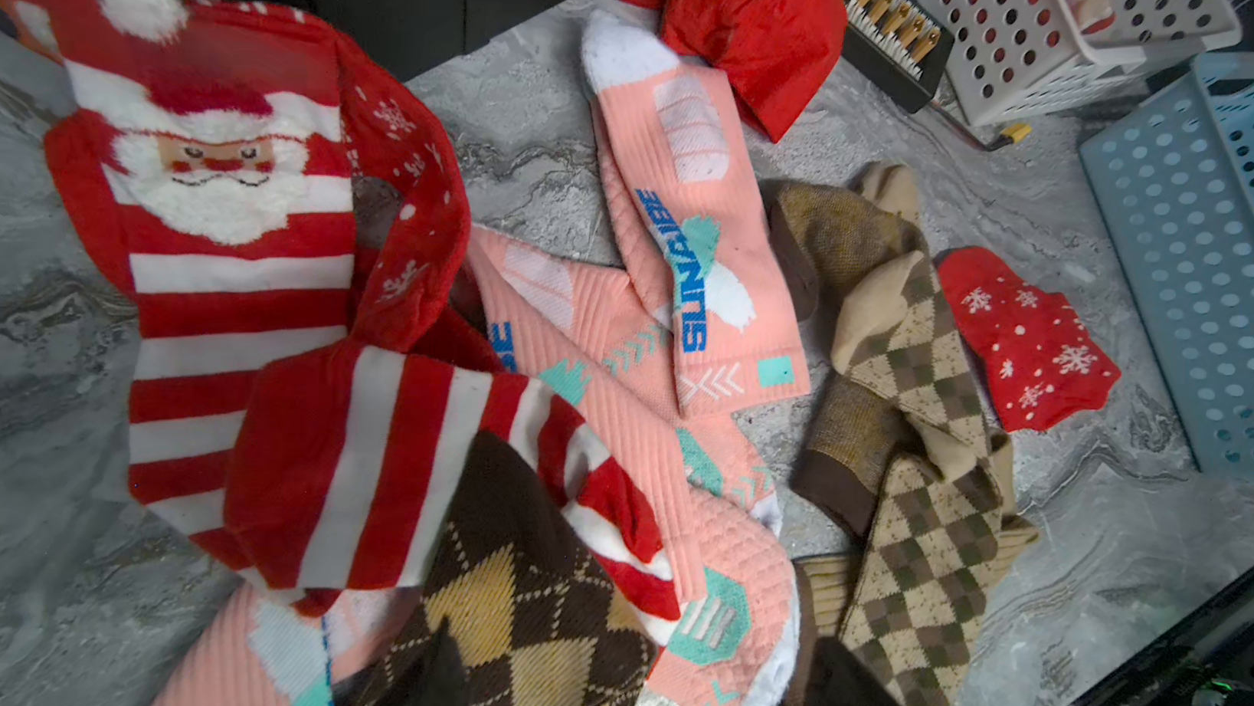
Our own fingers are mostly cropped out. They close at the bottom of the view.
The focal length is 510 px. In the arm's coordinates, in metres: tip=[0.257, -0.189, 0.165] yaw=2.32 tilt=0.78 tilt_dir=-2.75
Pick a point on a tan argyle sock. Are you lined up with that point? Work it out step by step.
Tan argyle sock: pixel (554, 646)
Spot straight below the gripper: (557, 602)
Error right in the picture ~ 0.001 m
Error up in the picture ~ -0.014 m
Picture right, in the arm's axes = (cos(yaw), sin(yaw)) = (cos(2.32), sin(2.32)) = (-0.681, 0.732)
Picture up, in the arm's axes = (-sin(yaw), cos(yaw)) = (-0.732, -0.681)
Move = error right * picture right + error up * picture up = 0.001 * (-0.681, 0.732) + (-0.014) * (-0.732, -0.681) = (0.010, 0.010) m
Target = tip + move = (0.257, -0.189) + (0.010, 0.010) = (0.267, -0.179) m
Length of the move = sqrt(0.010**2 + 0.010**2) = 0.014 m
Lined up (within 0.02 m)? 0.014 < 0.02, so yes
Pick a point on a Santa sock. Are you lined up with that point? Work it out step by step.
Santa sock: pixel (1050, 375)
Spot straight below the gripper: (557, 602)
Error right in the picture ~ 0.331 m
Error up in the picture ~ 0.112 m
Picture right, in the arm's axes = (cos(yaw), sin(yaw)) = (cos(2.32), sin(2.32)) = (-0.681, 0.732)
Picture up, in the arm's axes = (-sin(yaw), cos(yaw)) = (-0.732, -0.681)
Move = error right * picture right + error up * picture up = 0.331 * (-0.681, 0.732) + 0.112 * (-0.732, -0.681) = (-0.307, 0.166) m
Target = tip + move = (0.257, -0.189) + (-0.307, 0.166) = (-0.050, -0.023) m
Length of the move = sqrt((-0.307)**2 + 0.166**2) = 0.349 m
Lined up (within 0.02 m)? 0.349 >= 0.02, so no
